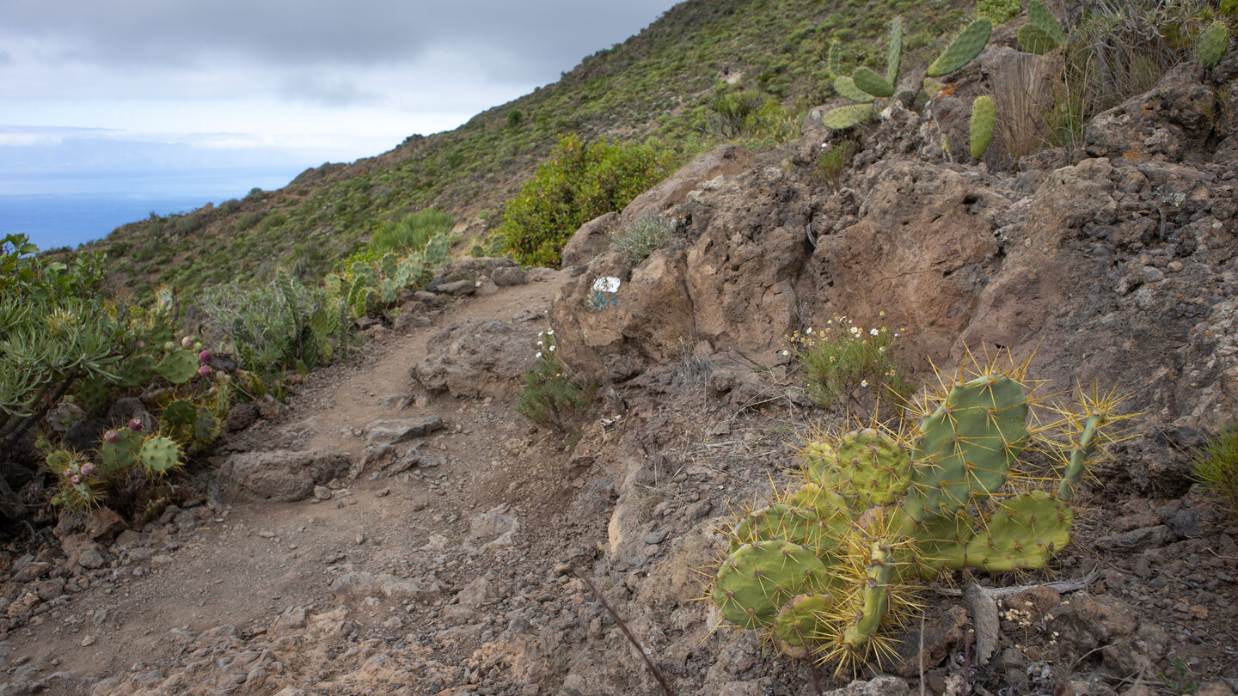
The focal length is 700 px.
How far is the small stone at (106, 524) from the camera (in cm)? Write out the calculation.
Edges: (89, 537), (118, 513)
Actual size: about 24.6 cm
Size in pixels = sqrt((118 - 89)^2 + (537 - 513)^2) = 38 px
Depth = focal length * actual size / size in pixels = 700 * 24.6 / 38 = 453.2 cm
